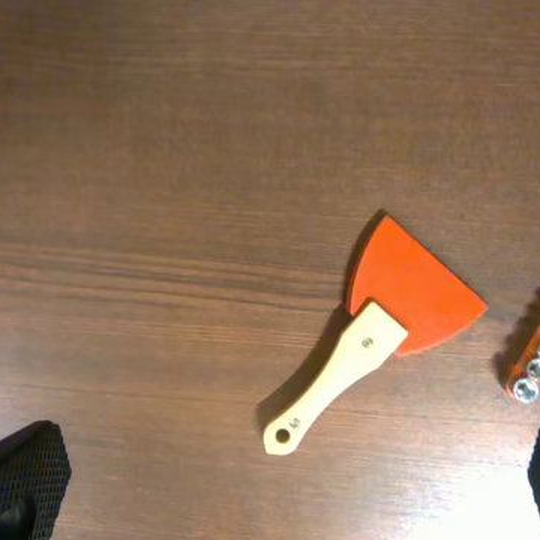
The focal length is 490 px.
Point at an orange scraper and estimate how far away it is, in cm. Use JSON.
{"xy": [381, 321], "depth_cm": 33.6}
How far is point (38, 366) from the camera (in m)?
0.363
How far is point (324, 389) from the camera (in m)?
0.339
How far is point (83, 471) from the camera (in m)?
0.361
